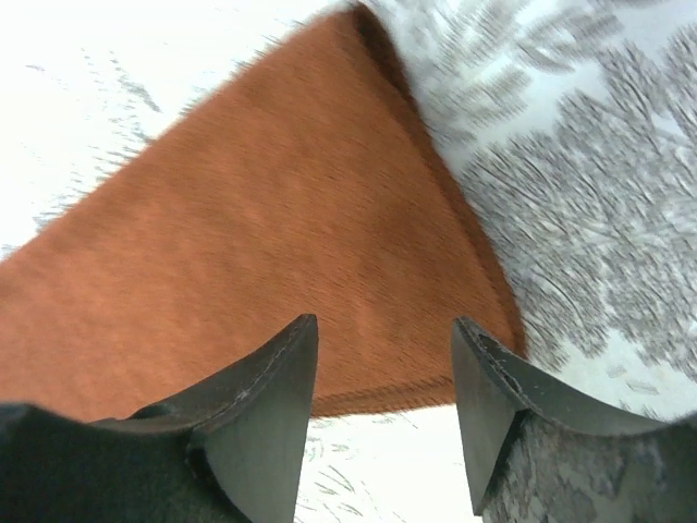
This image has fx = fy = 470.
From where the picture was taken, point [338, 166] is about 174mm away.
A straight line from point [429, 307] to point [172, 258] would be 133mm long.
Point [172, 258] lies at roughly 240mm from the camera.
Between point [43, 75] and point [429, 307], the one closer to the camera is point [429, 307].
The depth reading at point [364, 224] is 178mm.
